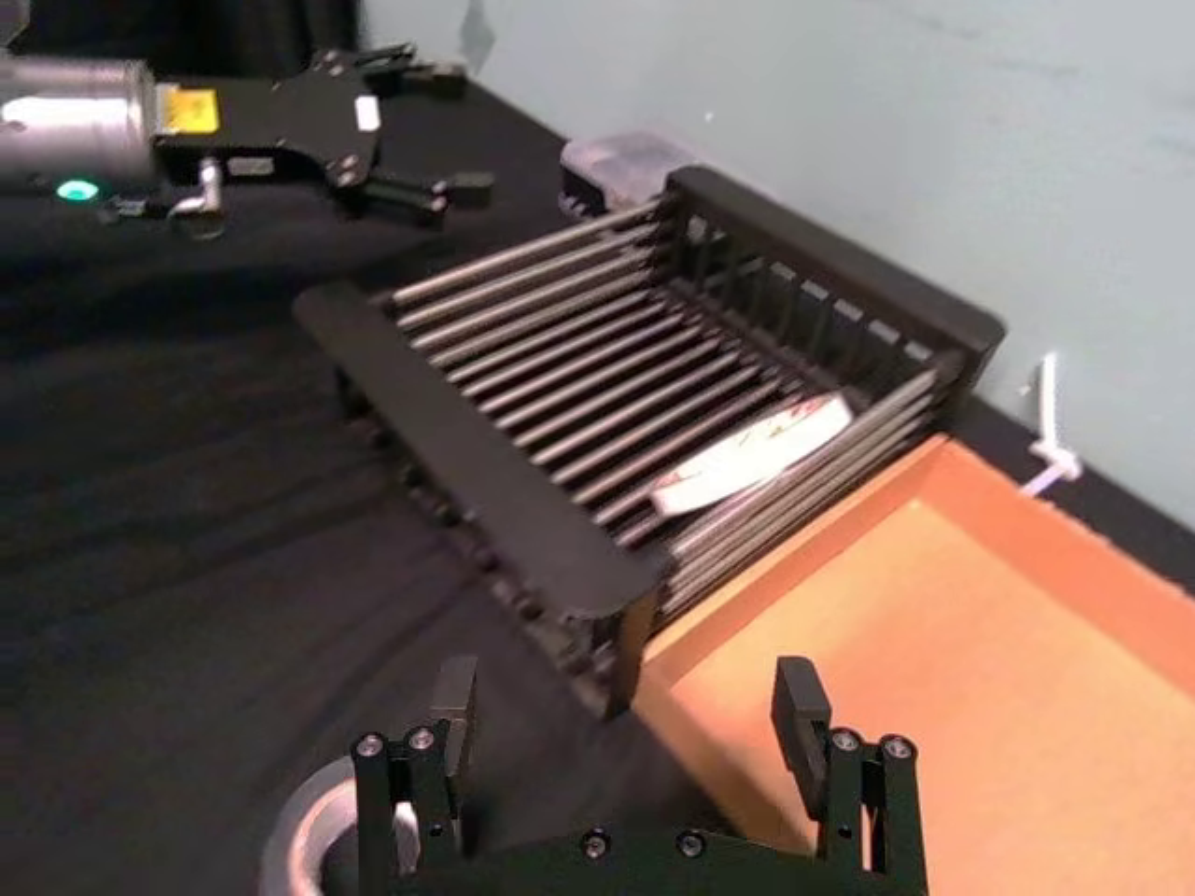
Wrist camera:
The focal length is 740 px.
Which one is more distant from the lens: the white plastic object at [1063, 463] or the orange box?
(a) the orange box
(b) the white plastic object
(b) the white plastic object
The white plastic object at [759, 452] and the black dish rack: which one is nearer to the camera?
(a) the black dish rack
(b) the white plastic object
(b) the white plastic object
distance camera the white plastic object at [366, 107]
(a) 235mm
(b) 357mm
(b) 357mm
